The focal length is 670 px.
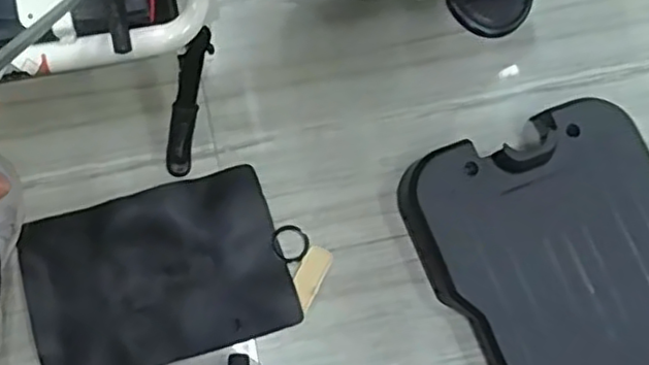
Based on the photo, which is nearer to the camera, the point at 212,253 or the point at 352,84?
the point at 212,253

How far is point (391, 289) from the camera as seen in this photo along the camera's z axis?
79.3 centimetres

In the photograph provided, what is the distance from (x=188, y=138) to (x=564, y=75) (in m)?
0.482

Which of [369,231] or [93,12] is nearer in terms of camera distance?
[93,12]

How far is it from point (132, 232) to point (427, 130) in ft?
1.232

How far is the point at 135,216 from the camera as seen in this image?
755mm

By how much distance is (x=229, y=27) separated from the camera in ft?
2.748

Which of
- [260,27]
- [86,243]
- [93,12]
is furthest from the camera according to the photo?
[260,27]

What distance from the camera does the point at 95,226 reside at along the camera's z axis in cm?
75.0

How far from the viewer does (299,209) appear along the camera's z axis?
79.9 centimetres

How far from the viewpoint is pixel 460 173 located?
31.17 inches

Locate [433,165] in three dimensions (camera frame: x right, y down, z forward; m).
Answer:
(0.121, -0.019, 0.787)

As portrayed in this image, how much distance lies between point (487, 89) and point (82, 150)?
505 millimetres

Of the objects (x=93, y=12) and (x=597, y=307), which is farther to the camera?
(x=597, y=307)

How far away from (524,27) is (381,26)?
190 mm

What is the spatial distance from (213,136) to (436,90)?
0.934 ft

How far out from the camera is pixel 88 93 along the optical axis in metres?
0.801

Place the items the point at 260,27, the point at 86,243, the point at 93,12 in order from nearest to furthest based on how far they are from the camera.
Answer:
the point at 93,12 → the point at 86,243 → the point at 260,27

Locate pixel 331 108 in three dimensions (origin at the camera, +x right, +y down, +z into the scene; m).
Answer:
(0.007, -0.090, 0.836)

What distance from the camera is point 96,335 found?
0.722 meters

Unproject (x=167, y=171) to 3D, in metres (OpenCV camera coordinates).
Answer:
(-0.186, -0.013, 0.780)

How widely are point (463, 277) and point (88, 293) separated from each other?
1.393 feet

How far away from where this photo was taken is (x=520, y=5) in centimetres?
71.7
